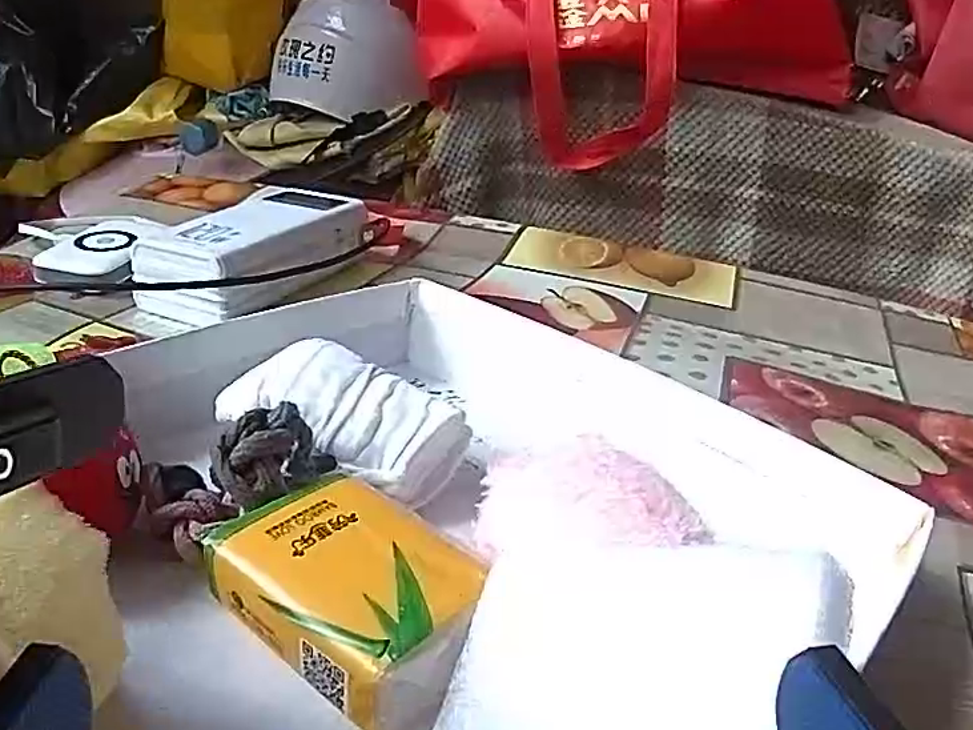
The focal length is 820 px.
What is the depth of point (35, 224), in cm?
54.6
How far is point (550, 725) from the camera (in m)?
0.161
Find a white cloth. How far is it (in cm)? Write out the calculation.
Pixel: (401, 438)
Opposite edges: (250, 371), (459, 463)
Apparent size = sqrt((459 - 250)^2 + (463 - 371)^2) = 228 px
Real size ≈ 8.2 cm
Depth = focal length * real size / apparent size = 820 * 8.2 / 228 = 29.5 cm
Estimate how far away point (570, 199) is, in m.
0.706
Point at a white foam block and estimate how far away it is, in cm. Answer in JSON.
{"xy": [615, 666], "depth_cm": 15.4}
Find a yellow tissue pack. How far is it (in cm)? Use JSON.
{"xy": [334, 570], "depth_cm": 20.7}
